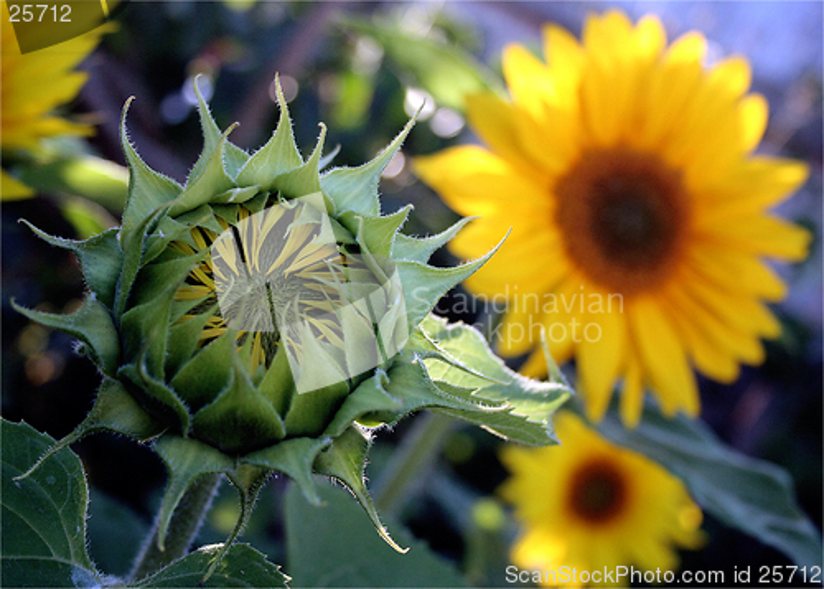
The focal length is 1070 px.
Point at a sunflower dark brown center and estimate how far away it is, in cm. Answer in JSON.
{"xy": [622, 218], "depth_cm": 38.9}
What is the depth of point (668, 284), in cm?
38.4
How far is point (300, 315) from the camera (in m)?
0.230
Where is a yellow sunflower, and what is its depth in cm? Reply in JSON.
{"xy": [625, 210], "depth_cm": 39.1}
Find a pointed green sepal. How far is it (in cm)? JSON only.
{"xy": [107, 419], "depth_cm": 21.3}
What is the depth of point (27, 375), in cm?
37.2
